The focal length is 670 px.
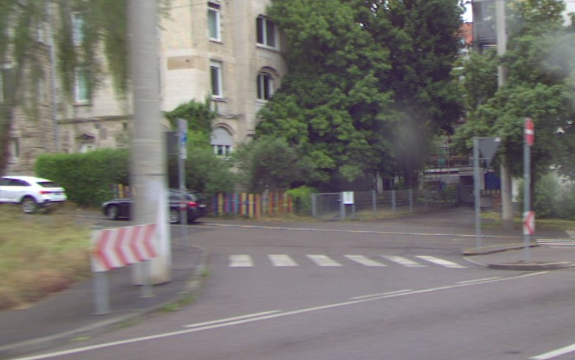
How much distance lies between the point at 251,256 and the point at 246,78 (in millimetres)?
27378

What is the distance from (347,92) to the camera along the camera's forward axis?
41223mm

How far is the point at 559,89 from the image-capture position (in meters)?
25.6

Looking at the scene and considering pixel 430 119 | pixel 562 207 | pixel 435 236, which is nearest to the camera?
pixel 435 236

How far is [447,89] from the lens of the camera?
43570 millimetres

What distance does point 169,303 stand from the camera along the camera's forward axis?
8.57m

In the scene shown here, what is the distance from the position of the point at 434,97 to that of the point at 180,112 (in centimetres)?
1930

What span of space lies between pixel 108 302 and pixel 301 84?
35131mm

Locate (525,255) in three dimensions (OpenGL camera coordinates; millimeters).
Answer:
(5364, -1624, -14597)

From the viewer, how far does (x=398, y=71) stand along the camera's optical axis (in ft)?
146

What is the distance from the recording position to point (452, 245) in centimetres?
2018

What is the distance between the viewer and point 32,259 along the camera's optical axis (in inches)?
437

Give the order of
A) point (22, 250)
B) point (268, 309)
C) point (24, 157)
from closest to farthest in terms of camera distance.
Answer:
point (268, 309) → point (22, 250) → point (24, 157)

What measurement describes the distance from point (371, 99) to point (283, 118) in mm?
5846

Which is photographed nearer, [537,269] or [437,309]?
[437,309]

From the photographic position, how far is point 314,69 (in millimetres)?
42986

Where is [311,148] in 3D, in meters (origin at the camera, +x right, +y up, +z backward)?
(1.48, 1.79, -40.18)

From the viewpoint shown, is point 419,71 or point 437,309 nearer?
point 437,309

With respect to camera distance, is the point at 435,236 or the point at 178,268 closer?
the point at 178,268

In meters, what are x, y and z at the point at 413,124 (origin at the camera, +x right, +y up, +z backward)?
(9.69, 4.10, -50.62)

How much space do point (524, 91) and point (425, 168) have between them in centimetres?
3957

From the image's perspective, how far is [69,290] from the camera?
8809 mm

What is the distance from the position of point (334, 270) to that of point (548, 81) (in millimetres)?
23753
